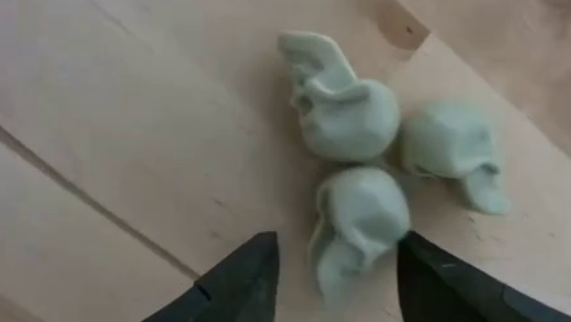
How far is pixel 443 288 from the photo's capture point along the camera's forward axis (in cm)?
7.6

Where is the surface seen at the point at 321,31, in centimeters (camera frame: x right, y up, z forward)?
(0.9, 3.2, 10.6)

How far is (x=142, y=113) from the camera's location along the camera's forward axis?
0.346ft

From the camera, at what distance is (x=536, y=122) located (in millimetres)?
110

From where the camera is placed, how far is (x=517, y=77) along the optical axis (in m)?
0.109

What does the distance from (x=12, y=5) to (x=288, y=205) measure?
3.17 inches

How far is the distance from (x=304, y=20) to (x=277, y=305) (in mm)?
73

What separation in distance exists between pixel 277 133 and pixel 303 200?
0.060 ft

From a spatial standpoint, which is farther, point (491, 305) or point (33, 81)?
point (33, 81)

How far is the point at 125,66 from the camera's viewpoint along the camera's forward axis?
10.5 centimetres

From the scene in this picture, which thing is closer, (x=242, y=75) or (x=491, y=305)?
(x=491, y=305)

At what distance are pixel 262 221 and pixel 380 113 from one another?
1.61 inches

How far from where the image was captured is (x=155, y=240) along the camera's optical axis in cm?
10.8

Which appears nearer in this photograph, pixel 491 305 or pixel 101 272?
pixel 491 305

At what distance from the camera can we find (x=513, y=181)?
111 millimetres

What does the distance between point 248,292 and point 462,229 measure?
0.067 m

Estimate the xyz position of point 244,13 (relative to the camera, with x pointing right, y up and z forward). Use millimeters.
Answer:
(-10, 36, 105)

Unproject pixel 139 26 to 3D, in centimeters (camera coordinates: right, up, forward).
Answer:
(-3.5, 3.2, 10.4)

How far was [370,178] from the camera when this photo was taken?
93 mm

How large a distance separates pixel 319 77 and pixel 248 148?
0.027 m

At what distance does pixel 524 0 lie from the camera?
0.353ft
